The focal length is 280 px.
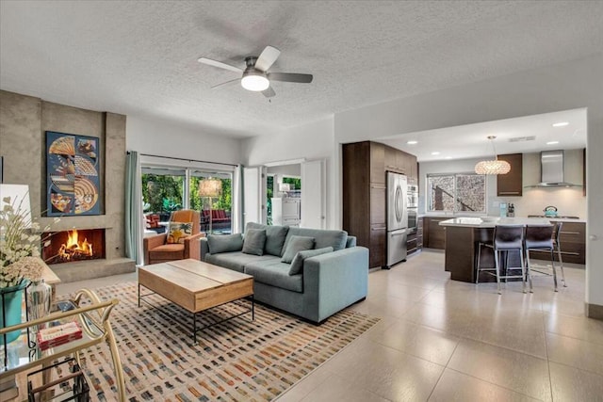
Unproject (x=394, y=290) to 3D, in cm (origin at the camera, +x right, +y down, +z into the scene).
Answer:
(131, 126, 400)

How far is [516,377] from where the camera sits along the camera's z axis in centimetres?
206

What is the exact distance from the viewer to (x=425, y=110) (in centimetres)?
412

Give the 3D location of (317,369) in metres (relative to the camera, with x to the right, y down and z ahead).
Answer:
(0.13, 1.28, 2.16)

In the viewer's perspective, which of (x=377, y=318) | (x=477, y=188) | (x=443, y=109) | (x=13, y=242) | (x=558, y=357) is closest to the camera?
(x=13, y=242)

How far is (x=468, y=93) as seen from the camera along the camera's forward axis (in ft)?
12.4

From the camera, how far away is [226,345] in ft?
8.21

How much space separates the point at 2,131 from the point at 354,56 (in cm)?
497

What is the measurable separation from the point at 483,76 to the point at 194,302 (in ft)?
13.7

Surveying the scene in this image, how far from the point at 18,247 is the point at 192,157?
17.0ft

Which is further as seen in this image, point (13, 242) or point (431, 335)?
point (431, 335)

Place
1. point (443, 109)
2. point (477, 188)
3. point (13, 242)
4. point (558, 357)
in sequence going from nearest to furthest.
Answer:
point (13, 242), point (558, 357), point (443, 109), point (477, 188)

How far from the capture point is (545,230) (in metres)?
4.03

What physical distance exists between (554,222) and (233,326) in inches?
239

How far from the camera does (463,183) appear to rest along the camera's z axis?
7.26 metres

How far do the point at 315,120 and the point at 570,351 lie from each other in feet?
15.7

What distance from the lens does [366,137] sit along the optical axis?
15.6 ft

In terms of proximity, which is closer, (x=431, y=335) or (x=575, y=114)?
(x=431, y=335)

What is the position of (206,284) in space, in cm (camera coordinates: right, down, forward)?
(-90, 80, 271)

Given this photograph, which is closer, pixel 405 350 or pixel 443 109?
pixel 405 350

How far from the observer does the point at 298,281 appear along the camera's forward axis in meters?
2.97

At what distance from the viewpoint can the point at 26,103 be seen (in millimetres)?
4219

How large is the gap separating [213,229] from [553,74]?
669cm
